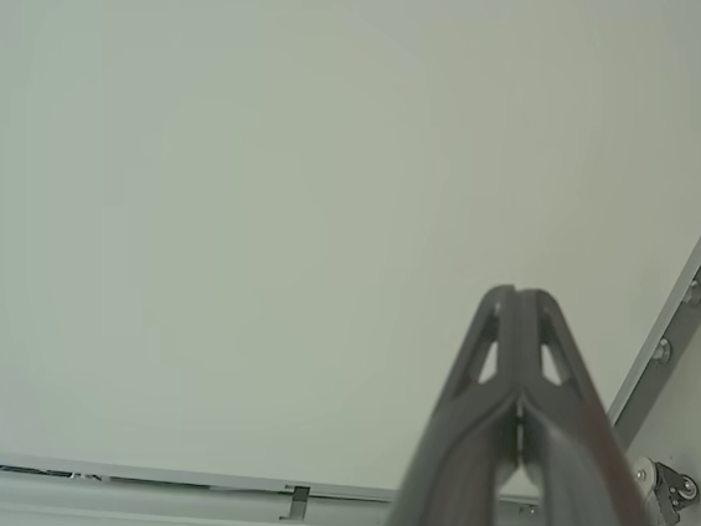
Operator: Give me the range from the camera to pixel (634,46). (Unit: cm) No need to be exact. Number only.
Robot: 55
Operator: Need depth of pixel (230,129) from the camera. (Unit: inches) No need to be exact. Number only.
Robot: 25
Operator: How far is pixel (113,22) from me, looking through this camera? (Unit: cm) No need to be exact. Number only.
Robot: 59
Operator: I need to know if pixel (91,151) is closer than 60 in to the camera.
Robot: yes
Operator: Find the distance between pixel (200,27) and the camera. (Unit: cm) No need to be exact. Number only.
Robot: 59
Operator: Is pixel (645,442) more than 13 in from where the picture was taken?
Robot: yes
